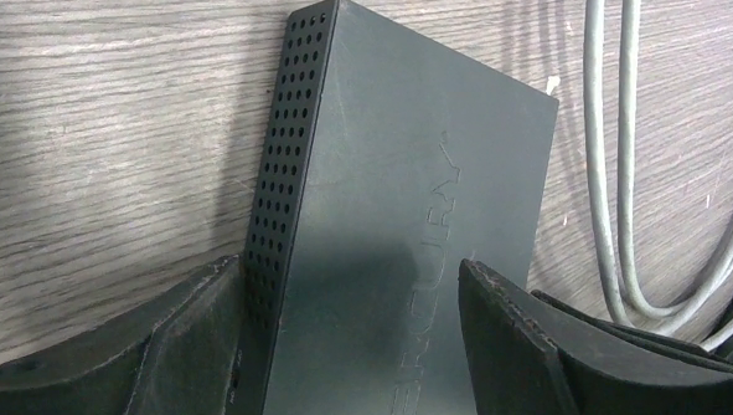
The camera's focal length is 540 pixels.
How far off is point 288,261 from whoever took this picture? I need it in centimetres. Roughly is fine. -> about 13 cm
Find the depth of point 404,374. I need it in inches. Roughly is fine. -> about 6 in
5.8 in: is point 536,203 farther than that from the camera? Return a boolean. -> true
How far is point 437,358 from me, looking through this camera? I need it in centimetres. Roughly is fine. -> about 17 cm
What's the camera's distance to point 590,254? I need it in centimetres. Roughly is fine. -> about 27 cm
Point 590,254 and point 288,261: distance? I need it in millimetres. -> about 186 mm
